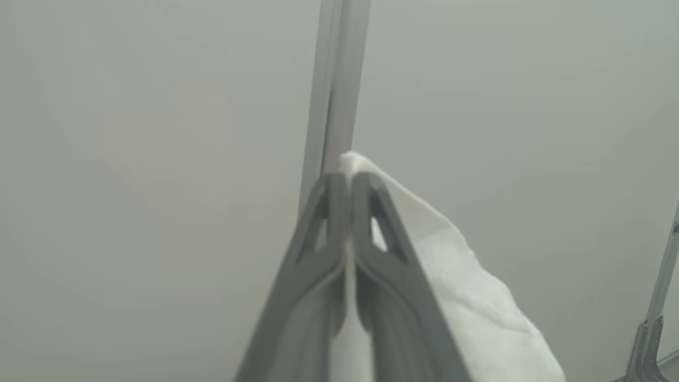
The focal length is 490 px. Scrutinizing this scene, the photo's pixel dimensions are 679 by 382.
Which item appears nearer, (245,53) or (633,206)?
(245,53)

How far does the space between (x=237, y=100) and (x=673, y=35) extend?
2.847 ft

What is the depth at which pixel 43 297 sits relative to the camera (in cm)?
52.5

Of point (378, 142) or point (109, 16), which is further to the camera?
point (378, 142)

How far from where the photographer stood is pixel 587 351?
112.5 cm

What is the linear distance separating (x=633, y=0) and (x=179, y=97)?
0.79 metres

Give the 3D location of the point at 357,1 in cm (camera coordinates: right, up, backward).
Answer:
(2.0, 22.7, -57.1)

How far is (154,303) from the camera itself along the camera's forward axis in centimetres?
58.8

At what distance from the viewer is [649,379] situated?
1.27 meters

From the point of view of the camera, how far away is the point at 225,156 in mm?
579

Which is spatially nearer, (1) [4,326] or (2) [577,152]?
(1) [4,326]

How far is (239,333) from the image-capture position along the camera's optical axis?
0.66m

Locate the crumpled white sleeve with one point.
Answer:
[487,331]

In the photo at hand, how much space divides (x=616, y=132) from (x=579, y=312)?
384 mm

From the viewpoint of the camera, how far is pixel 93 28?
46.7cm

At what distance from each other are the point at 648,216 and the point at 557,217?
0.31 m

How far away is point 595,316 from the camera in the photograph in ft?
3.56

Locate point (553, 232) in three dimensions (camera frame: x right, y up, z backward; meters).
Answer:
(0.392, -0.076, -0.912)
